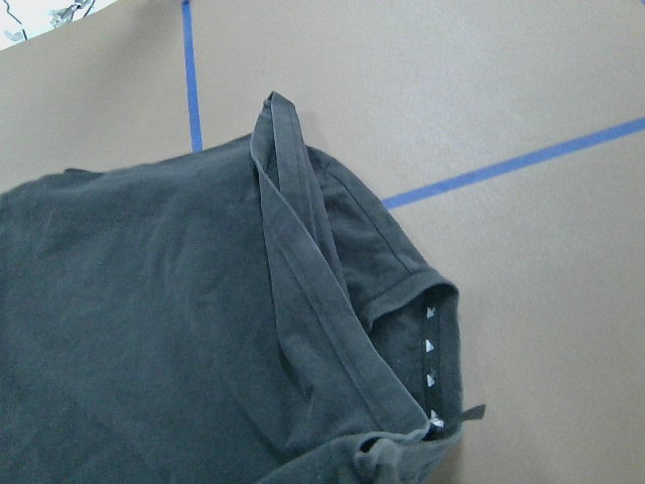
If I'm looking through this camera, how far away is the surface at column 12, row 96? Tell me briefly. Roughly 53.5 centimeters from the viewpoint.
Work out how far the surface at column 85, row 256 is from the camera's viewpoint. Tell me briefly. Roughly 38.0 centimeters.
Give the depth of the surface at column 222, row 284 relative to the camera. Tell me briefly. About 33.4 centimeters from the camera.
Is the surface at column 74, row 277 out past 80 centimeters from the camera? (Y/N) N
How far is the surface at column 44, row 110 from me, looking through this camera? Tell me briefly. Somewhere near 50.6 centimeters.
is the surface at column 367, row 51 behind the surface at column 218, row 220 depth-wise
(Y/N) Y
